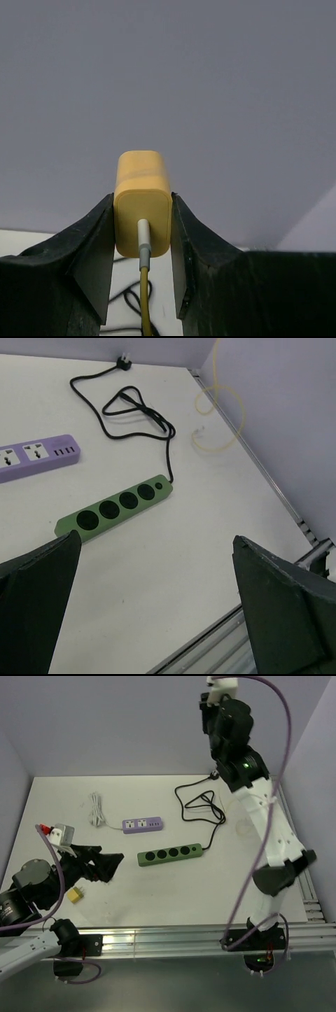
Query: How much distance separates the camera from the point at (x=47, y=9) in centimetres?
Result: 31.5cm
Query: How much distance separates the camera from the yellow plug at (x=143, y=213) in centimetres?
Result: 11.7cm
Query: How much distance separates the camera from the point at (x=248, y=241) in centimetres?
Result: 74.4cm
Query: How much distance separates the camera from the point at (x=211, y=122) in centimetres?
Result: 45.1cm
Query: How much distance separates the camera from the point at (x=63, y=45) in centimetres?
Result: 34.6cm
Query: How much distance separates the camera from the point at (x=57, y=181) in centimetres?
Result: 53.2cm
